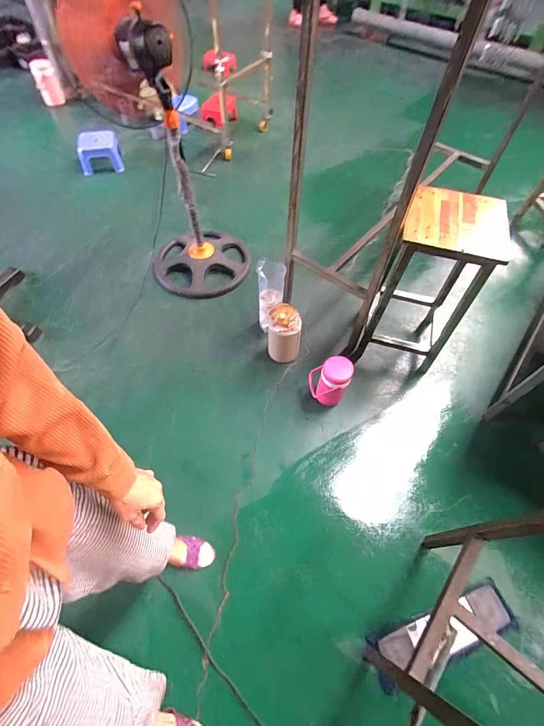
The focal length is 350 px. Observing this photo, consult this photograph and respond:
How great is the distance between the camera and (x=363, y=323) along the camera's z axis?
1443mm

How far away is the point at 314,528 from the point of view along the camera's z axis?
1175 mm

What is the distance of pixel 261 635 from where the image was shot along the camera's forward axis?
40.78 inches

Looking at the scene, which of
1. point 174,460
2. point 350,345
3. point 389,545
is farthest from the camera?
point 350,345

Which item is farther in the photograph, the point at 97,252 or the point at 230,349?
the point at 97,252

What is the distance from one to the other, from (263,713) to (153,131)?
2855 millimetres

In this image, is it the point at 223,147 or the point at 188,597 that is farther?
the point at 223,147

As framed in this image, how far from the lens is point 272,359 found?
1.50 meters

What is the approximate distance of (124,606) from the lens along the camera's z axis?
83.8 cm

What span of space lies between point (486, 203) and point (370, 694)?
4.868 feet

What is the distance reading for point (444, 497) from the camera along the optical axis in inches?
48.33

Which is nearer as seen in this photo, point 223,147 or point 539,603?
point 539,603

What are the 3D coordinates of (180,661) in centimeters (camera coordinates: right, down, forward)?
(-26.1, 85.6, 100.0)

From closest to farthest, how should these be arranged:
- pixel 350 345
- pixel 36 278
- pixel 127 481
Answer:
1. pixel 127 481
2. pixel 350 345
3. pixel 36 278

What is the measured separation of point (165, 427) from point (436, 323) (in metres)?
1.32

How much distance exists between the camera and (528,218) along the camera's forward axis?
2.08 m

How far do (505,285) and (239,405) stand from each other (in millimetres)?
1485

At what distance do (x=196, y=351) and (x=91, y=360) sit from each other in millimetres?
451

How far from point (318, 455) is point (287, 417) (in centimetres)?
18.5

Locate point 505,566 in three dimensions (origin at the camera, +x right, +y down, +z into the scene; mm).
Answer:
(752, 653, 1123)

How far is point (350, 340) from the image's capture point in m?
1.52

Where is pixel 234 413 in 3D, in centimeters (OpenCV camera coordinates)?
(-14.8, 19.9, 138.1)

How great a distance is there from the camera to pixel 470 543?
85.8cm
